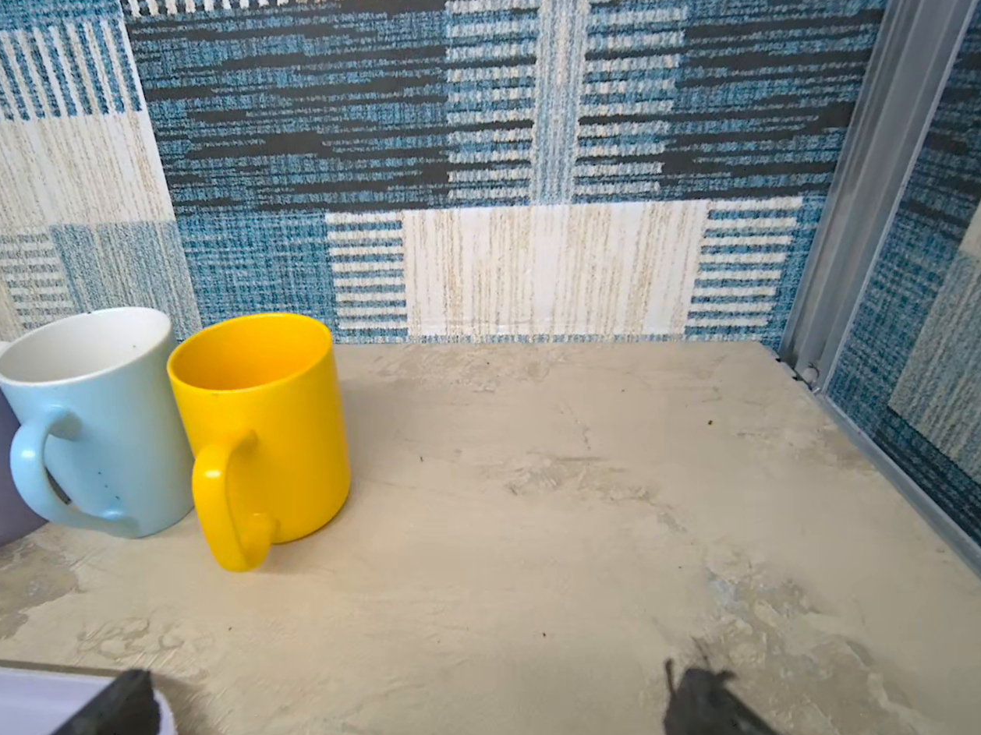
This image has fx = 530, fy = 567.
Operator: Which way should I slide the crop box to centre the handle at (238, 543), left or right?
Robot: left
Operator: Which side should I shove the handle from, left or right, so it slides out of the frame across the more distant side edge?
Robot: left
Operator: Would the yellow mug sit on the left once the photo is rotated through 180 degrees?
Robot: no
